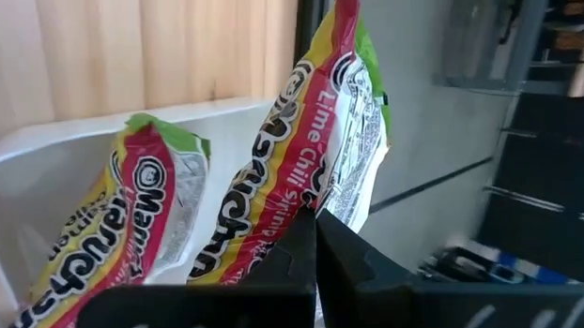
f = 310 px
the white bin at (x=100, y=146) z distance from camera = 19.4 cm.
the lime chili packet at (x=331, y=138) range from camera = 10.4 cm.
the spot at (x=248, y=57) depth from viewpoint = 25.6 cm.
